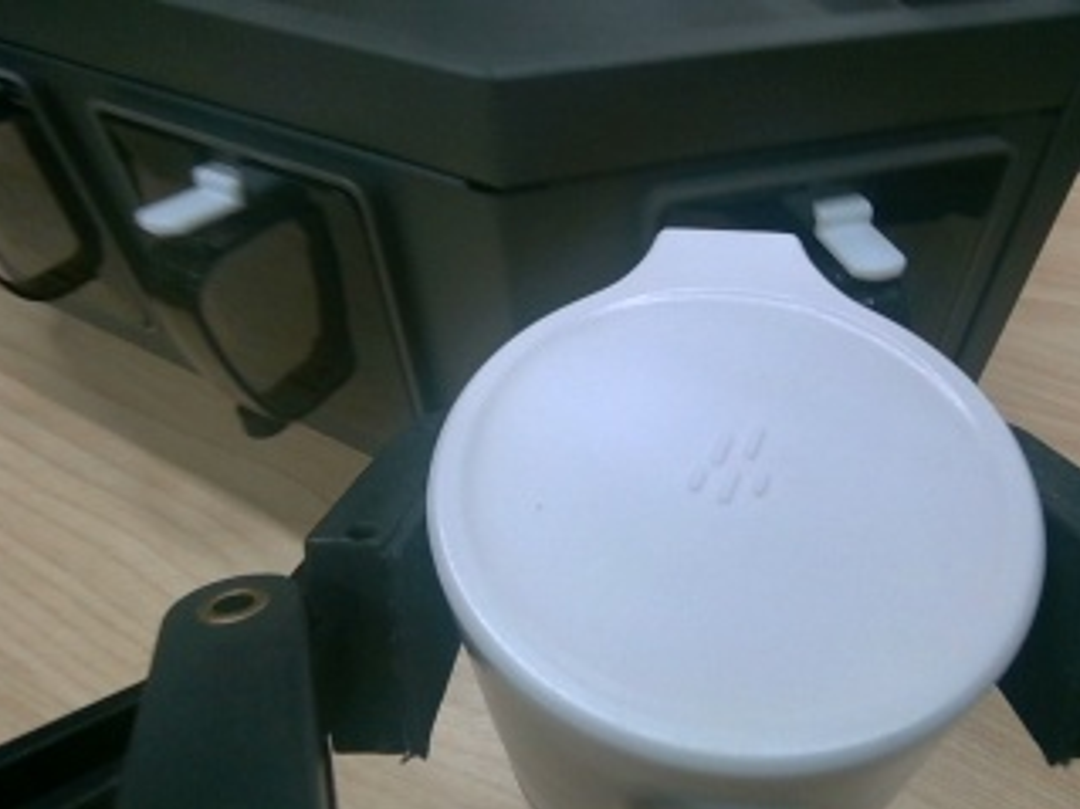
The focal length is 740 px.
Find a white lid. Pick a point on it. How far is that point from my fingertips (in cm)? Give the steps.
Where the fingertips would meet: pixel (696, 449), depth ≈ 11.2 cm
White lid: pixel (736, 526), depth ≈ 6.7 cm
Forward = object depth − fingertip depth = 6.7 − 11.2 = -4.5 cm
Right of the fingertips ≈ 0.0 cm
Down from the fingertips ≈ 0.4 cm
Total distance = √(forward² + right² + down²) = √((-4.5)² + 0.0² + 0.4²) = 4.5 cm
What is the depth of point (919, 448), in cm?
7.4
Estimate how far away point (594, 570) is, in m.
0.064
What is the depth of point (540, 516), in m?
0.069
